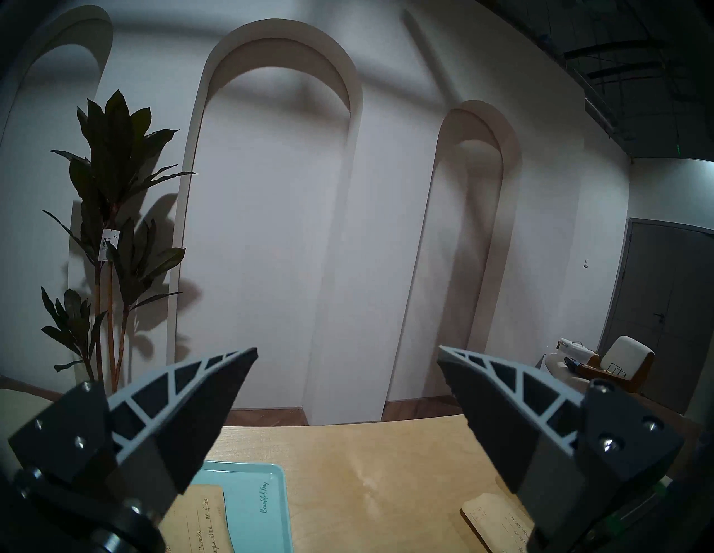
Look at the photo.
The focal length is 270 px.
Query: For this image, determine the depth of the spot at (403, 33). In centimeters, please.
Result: 135.4 centimeters
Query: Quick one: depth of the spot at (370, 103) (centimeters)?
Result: 137.1 centimeters
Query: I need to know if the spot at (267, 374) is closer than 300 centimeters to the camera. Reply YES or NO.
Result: YES
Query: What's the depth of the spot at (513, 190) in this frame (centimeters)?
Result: 191.9 centimeters
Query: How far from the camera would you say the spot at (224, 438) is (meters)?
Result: 0.462 meters
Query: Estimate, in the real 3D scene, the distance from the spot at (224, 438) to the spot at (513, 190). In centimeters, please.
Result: 225.3 centimeters
